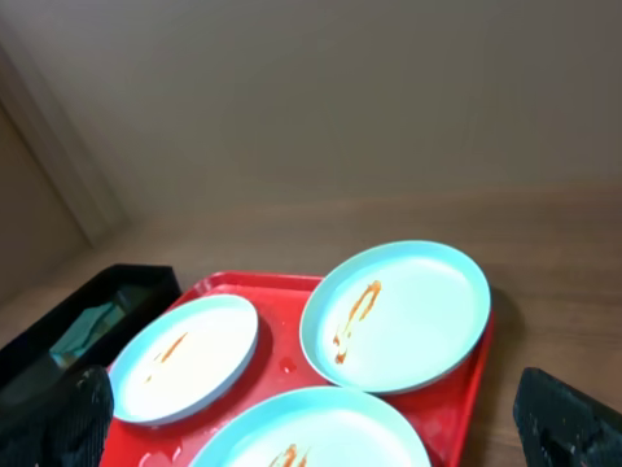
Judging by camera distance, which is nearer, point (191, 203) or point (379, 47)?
point (379, 47)

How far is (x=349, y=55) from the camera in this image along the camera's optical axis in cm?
57.4

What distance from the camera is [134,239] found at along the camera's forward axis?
0.912 m

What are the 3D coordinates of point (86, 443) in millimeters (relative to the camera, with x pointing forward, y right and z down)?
(85, -46, 43)

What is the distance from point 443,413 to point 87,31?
0.852m

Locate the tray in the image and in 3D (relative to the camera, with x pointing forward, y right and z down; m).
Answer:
(460,402), at (0.321, 0.115, 0.130)

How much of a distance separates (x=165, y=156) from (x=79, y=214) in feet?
0.987

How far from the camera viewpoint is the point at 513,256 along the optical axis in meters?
0.451

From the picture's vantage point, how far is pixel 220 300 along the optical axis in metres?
0.536

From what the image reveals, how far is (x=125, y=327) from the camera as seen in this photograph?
1.753 feet

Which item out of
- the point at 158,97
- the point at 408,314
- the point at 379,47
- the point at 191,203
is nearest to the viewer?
the point at 408,314

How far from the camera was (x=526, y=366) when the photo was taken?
0.334 metres

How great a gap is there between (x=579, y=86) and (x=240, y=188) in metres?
0.570

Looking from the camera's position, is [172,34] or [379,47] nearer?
[379,47]

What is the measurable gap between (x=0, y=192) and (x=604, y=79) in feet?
3.452

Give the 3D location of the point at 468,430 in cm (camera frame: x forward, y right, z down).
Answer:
(29.7, 11.2, 14.0)

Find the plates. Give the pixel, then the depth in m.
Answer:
(402,311), 0.416 m

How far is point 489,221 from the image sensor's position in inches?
20.64

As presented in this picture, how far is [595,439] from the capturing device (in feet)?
0.225
